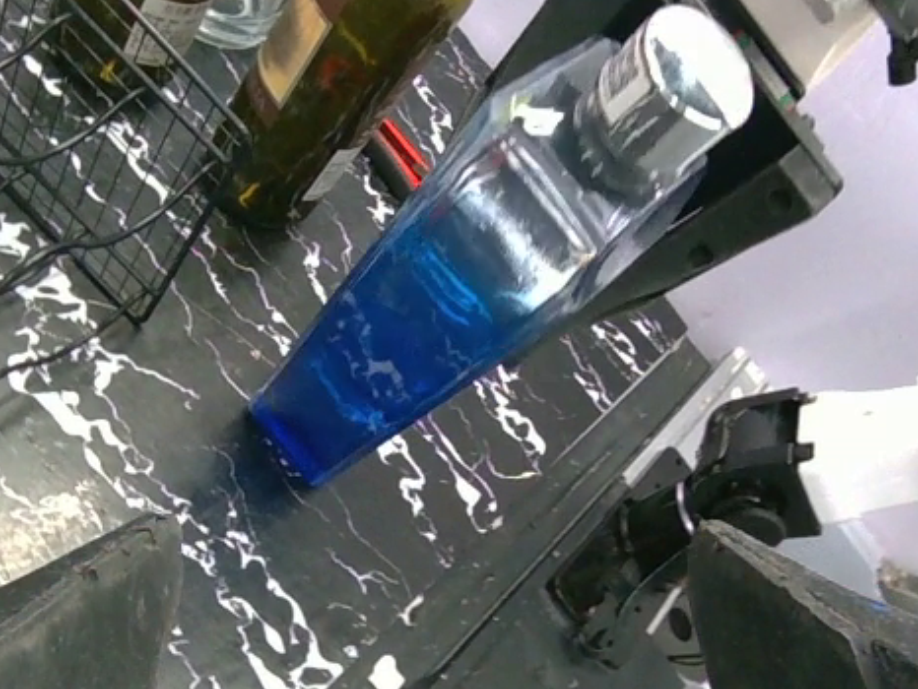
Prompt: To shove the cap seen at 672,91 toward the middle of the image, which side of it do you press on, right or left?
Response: Right

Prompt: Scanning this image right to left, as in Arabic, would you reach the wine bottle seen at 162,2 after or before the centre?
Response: After

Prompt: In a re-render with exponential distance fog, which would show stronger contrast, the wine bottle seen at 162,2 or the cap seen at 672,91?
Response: The cap

